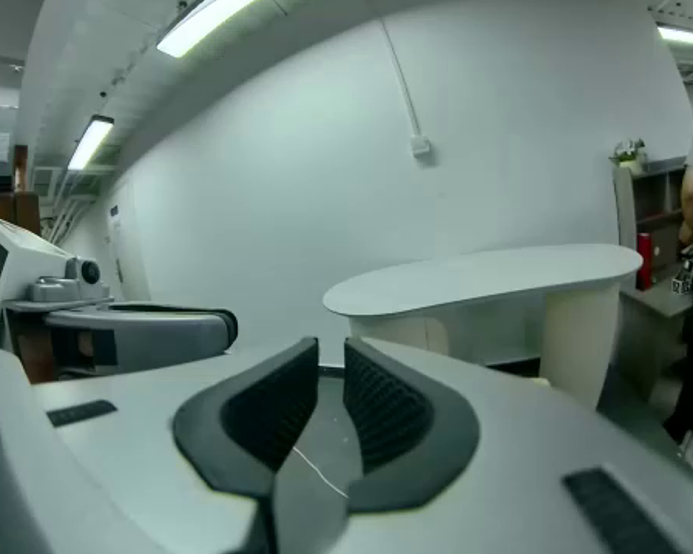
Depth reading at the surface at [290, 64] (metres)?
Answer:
1.08
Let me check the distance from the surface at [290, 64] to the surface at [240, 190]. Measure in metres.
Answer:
0.94
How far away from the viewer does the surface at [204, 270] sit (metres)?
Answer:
1.77
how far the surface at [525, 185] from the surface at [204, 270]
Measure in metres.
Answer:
2.27
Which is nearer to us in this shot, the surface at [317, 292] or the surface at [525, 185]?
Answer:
surface at [525, 185]
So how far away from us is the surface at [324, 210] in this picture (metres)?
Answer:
1.29
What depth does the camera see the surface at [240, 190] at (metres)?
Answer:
1.45
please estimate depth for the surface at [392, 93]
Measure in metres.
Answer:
0.98
